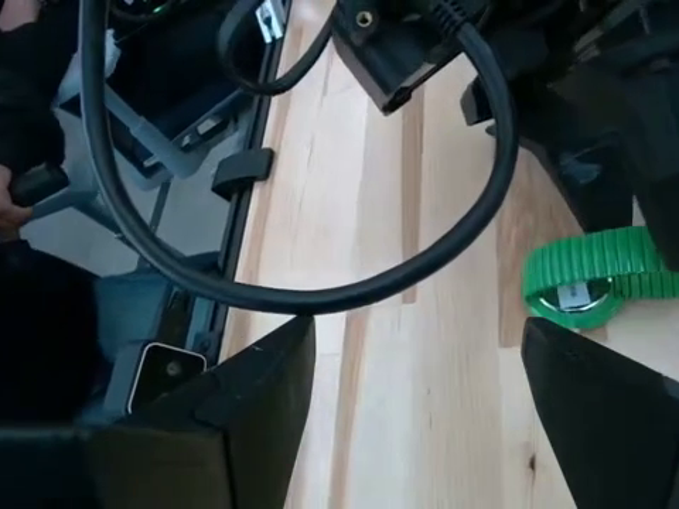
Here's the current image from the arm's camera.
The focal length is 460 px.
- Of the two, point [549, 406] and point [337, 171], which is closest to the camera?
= point [549, 406]
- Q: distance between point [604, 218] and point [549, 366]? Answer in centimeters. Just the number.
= 11.8
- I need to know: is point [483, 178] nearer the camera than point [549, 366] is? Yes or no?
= no
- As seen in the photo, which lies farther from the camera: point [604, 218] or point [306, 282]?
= point [306, 282]
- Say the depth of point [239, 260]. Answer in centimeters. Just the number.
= 33.7
